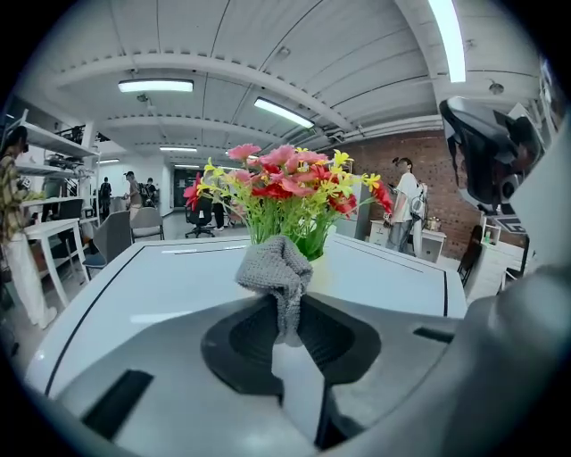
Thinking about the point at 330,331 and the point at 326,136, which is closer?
the point at 330,331

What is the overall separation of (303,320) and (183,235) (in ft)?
12.161

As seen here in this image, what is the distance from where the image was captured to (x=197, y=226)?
2780 millimetres

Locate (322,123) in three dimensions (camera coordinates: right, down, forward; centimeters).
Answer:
(89.8, -256.0, 284.2)

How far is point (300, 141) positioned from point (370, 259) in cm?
406.4

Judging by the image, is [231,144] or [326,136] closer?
[326,136]

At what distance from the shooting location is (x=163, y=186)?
3908mm

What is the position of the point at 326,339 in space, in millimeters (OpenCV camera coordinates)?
(30, 87, 82)

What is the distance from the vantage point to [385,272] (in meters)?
0.274

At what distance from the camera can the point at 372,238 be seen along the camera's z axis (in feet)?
7.300

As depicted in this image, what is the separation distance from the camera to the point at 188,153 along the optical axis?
13.727 ft

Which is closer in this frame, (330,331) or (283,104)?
(330,331)

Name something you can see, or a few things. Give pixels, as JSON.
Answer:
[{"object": "cloth", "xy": [275, 267]}]

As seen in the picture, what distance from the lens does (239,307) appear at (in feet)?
0.275

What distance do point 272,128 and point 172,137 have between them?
3.316 m

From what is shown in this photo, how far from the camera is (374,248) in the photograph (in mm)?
453

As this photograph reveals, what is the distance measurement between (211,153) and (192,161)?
832mm

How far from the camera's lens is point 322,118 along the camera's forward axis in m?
2.619
